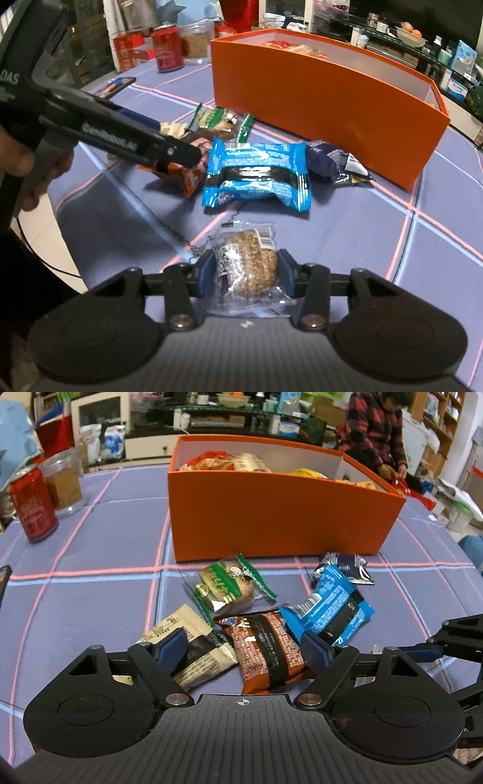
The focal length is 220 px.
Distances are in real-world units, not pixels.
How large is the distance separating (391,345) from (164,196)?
21.3cm

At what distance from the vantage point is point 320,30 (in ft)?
4.289

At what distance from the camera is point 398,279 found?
0.511 ft

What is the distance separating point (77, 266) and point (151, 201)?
0.334ft

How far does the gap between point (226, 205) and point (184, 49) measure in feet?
1.467

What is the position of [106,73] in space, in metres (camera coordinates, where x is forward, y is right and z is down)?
(1.837, -1.605, -1.425)

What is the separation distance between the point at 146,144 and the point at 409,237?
0.241 meters

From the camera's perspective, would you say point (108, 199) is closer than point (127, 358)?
No

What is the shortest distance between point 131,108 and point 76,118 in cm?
29.5

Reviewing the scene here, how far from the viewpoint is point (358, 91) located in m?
0.178

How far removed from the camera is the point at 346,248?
0.580 feet

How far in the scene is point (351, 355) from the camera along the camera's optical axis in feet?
0.139

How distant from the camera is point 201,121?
25.4 centimetres

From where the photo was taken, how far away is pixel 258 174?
0.188 m

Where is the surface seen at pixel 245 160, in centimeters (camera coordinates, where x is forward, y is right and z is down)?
(19.5, -0.3, -3.5)

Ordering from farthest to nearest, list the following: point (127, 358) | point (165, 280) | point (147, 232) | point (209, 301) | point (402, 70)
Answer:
point (402, 70) → point (147, 232) → point (209, 301) → point (165, 280) → point (127, 358)

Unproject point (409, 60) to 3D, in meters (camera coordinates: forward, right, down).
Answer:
(0.958, 1.029, -0.903)

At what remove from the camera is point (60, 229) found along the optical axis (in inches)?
7.22

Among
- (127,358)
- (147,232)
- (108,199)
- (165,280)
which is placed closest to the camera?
(127,358)

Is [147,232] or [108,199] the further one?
[108,199]

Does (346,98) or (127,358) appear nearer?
(127,358)

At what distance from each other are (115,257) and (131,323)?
14.7 cm

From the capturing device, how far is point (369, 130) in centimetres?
19.9
